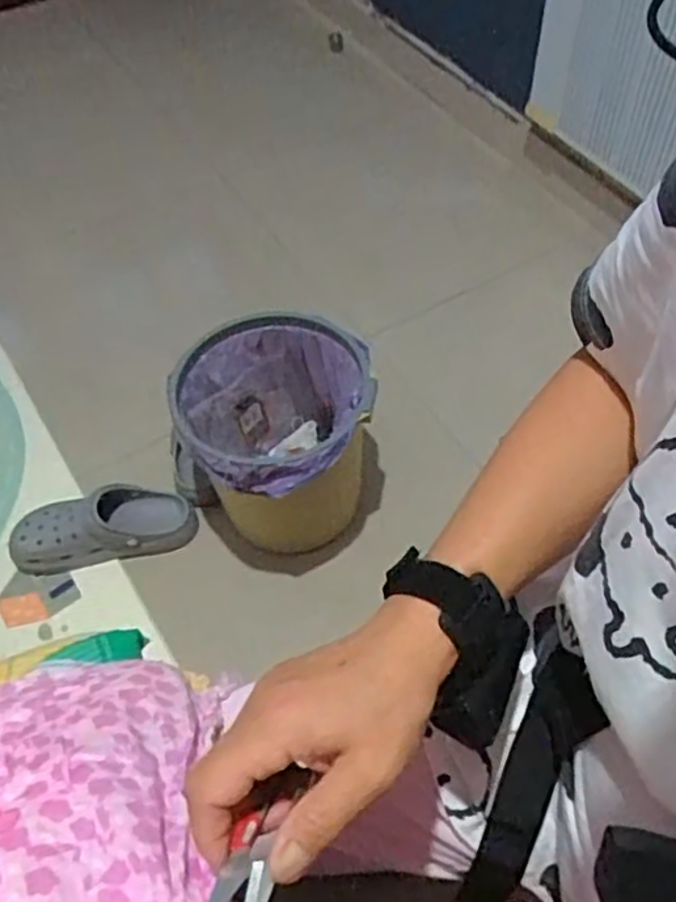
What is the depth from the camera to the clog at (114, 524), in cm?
112.2
